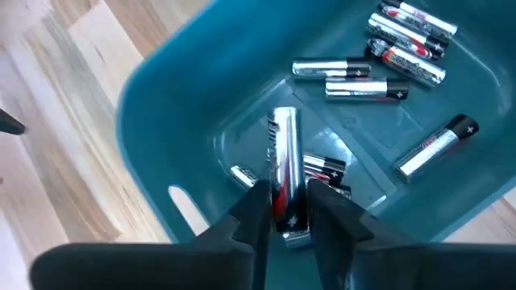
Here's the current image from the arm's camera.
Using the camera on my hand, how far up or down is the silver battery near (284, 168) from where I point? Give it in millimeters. up: 14
